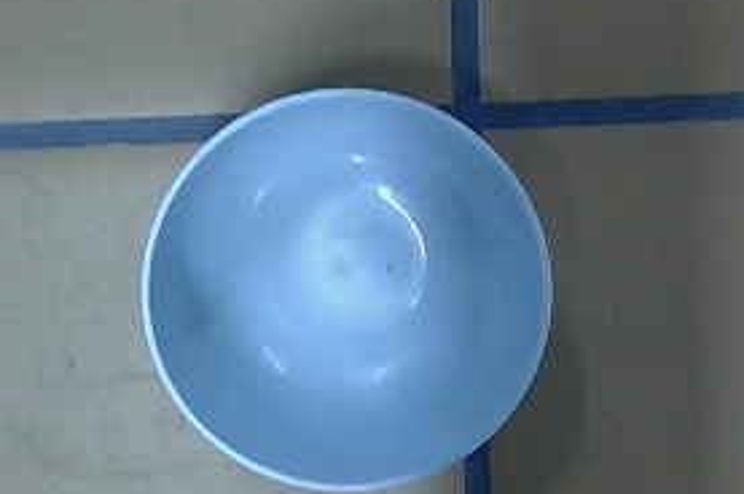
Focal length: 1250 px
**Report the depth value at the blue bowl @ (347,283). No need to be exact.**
I'd say 47 cm.

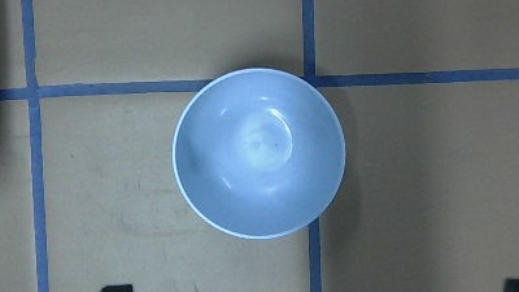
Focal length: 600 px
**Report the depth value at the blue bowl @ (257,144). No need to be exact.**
I'd say 53 cm.

